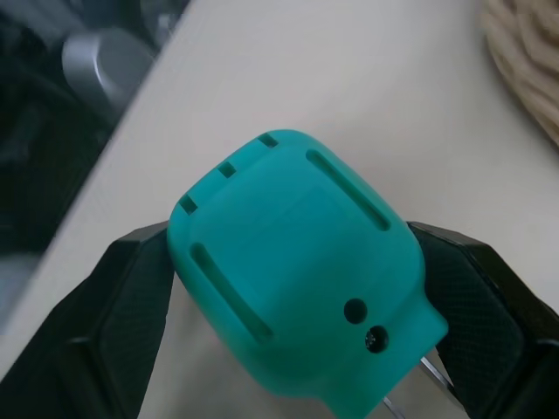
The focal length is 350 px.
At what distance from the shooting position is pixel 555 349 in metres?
0.055

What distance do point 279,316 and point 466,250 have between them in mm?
42

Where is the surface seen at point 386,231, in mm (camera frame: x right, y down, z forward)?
(25, 6, 78)

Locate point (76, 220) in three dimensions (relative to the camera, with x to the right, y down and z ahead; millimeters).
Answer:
(-82, 6, 140)

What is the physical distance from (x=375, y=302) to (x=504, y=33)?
4.61 inches

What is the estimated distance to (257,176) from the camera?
0.289 ft

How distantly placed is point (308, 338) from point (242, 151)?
0.171ft

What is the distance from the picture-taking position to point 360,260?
75 mm

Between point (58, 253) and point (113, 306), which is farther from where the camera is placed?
point (58, 253)

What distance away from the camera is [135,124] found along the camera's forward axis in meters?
0.170

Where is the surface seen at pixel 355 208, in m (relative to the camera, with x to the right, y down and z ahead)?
(0.019, 0.000, 0.081)

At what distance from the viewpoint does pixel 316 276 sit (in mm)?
75

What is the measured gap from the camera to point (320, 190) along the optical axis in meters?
0.084

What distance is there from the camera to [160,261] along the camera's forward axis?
87mm

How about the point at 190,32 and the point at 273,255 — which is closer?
the point at 273,255

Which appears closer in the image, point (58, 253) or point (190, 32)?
point (58, 253)

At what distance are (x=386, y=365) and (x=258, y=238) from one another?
0.038 m

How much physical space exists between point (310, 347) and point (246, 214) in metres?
0.033

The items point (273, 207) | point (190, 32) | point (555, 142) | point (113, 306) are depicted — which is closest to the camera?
point (113, 306)

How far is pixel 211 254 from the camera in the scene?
80 millimetres

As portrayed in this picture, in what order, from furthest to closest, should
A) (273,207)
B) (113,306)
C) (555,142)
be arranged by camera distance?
(555,142) → (273,207) → (113,306)

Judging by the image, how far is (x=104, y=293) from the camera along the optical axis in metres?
0.062

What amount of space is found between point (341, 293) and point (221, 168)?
0.046 metres
